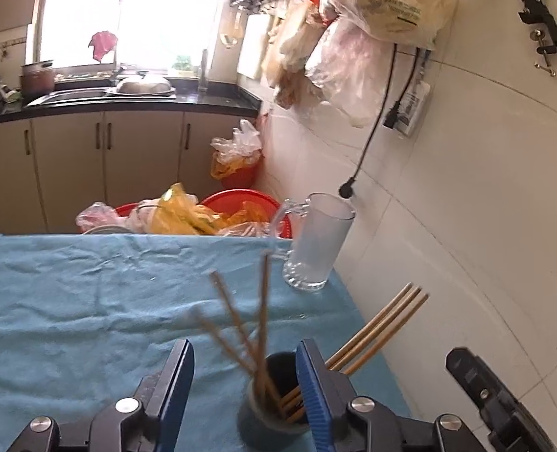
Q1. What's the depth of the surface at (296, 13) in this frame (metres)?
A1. 0.805 m

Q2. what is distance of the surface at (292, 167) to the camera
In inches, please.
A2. 40.5 in

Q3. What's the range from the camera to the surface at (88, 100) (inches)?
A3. 43.1 in

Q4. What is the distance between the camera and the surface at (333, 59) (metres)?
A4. 0.568 m

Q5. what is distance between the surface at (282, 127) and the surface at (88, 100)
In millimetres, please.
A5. 891 mm

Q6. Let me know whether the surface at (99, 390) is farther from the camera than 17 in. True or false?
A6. False

